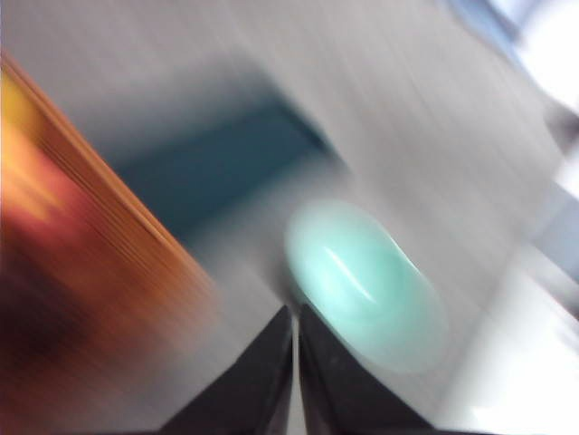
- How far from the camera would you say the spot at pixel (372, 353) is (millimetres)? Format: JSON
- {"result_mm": 408}
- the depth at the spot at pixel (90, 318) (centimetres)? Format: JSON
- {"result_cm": 34.8}
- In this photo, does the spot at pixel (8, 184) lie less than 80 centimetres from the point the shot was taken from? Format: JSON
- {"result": true}
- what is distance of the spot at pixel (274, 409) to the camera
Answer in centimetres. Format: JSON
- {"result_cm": 8.7}
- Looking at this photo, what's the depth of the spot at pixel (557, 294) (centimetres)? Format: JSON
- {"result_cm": 52.3}
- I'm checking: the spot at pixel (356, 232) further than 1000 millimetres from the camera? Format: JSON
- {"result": false}
